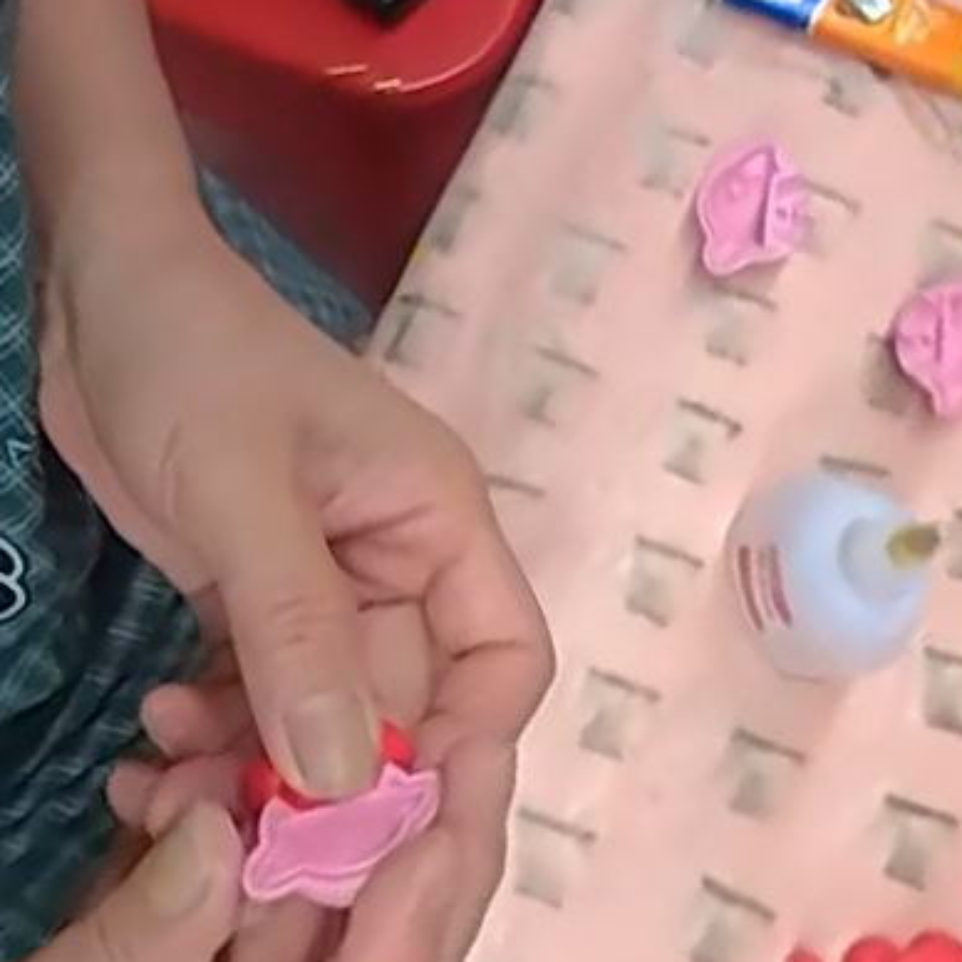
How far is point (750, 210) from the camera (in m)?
0.362
